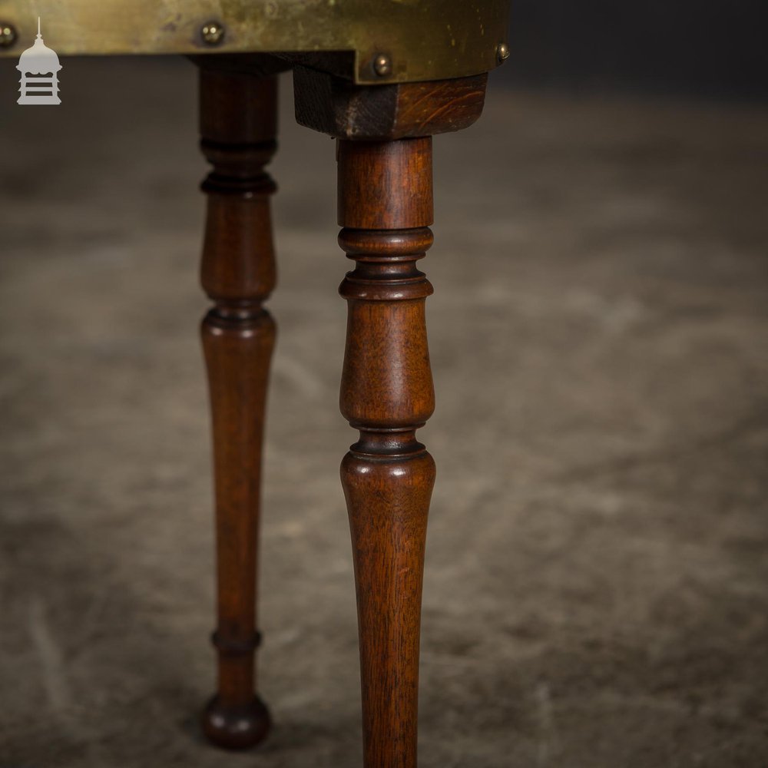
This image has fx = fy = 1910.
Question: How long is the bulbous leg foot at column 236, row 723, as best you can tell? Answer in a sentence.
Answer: The estimate for the length of the bulbous leg foot at column 236, row 723 is 5 centimetres.

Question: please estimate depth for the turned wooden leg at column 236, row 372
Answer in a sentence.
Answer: The turned wooden leg at column 236, row 372 is at a depth of 117 centimetres.

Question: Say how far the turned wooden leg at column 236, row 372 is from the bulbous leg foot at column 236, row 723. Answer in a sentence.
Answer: Going straight from the turned wooden leg at column 236, row 372 to the bulbous leg foot at column 236, row 723 covers 24 centimetres.

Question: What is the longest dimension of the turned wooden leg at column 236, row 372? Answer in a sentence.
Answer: The real-world length of the turned wooden leg at column 236, row 372 comes to approximately 41 centimetres.

